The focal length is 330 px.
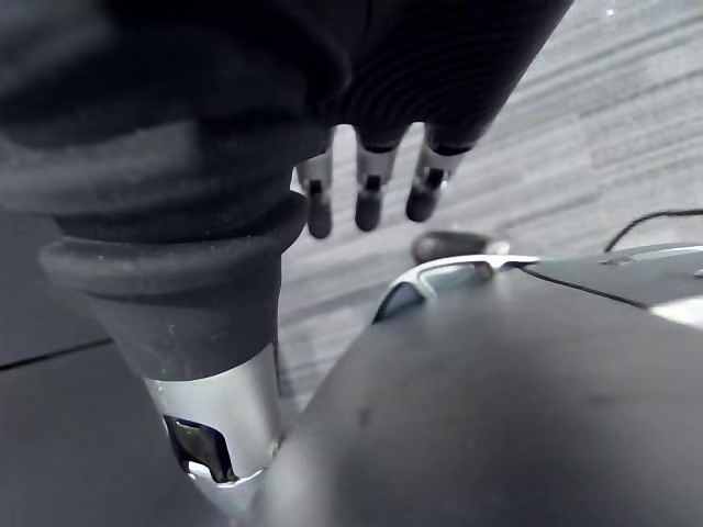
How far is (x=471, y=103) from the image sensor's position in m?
0.086

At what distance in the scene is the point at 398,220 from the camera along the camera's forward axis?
55.0cm

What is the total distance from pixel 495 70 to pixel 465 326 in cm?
8.6

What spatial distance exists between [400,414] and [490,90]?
8.0 centimetres

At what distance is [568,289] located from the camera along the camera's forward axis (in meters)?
0.139

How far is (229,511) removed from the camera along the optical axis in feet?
0.289

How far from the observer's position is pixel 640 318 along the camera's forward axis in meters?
0.095

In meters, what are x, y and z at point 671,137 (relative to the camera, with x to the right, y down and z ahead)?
(0.449, -0.189, 0.447)

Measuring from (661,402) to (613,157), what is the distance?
551 millimetres

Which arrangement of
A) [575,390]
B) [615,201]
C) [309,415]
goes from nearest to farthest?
[575,390]
[309,415]
[615,201]

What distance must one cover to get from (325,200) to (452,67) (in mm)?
100

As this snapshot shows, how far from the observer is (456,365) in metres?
0.097

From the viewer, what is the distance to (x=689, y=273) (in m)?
0.125

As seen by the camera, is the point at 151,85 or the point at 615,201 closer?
the point at 151,85

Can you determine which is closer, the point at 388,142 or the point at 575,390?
the point at 575,390

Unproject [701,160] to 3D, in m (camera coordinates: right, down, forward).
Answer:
(0.487, -0.156, 0.441)

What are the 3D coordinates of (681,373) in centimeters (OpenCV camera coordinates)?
(7.1, 2.1, 6.9)

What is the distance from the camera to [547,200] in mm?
491

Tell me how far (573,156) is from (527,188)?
0.072 metres

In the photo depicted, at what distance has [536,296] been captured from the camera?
0.468ft

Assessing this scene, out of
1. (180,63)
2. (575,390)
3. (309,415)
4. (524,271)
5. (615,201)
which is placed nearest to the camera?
(180,63)

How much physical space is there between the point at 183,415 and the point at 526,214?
1.786 feet

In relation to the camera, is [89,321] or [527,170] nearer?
[89,321]
